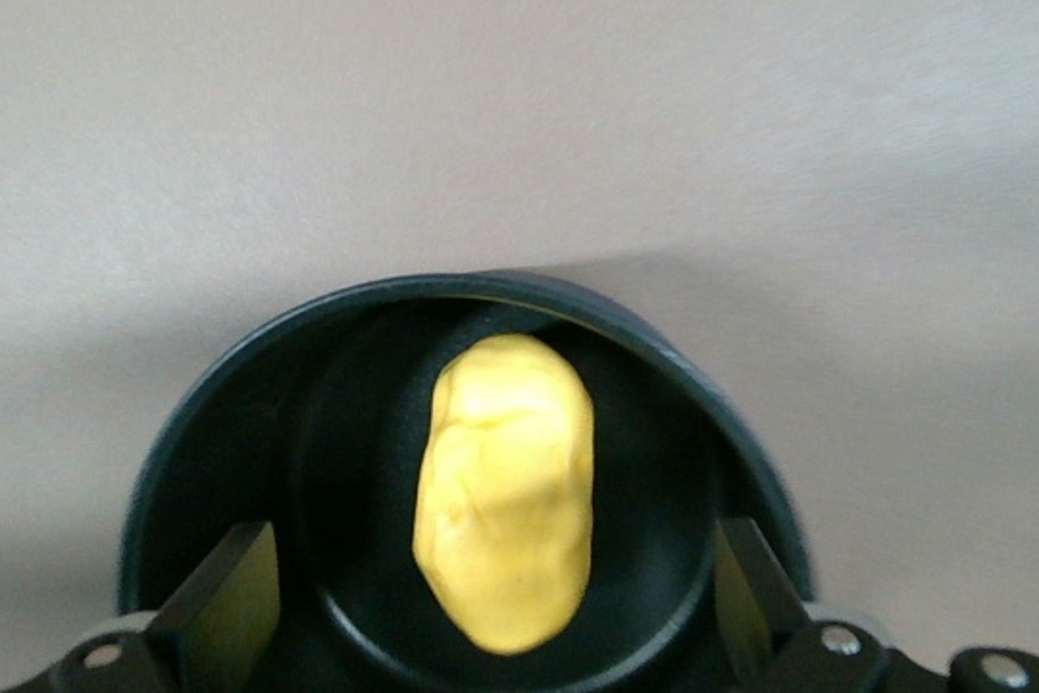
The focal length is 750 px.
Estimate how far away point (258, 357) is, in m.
0.20
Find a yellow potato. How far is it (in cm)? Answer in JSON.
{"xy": [505, 491], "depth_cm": 20.5}
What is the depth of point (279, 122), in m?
0.26
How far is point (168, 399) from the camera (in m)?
0.26
